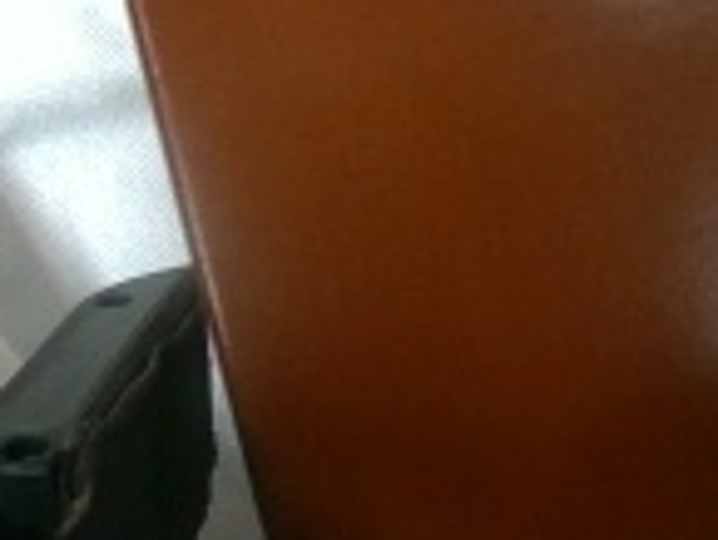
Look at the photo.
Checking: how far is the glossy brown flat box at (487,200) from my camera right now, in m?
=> approx. 0.085 m
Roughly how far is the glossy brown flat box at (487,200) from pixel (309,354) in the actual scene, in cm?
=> approx. 1.9 cm
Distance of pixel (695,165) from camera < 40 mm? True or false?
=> false
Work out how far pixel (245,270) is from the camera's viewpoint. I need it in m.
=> approx. 0.087 m
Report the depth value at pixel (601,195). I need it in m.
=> approx. 0.085 m
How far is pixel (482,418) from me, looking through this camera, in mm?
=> approx. 86 mm
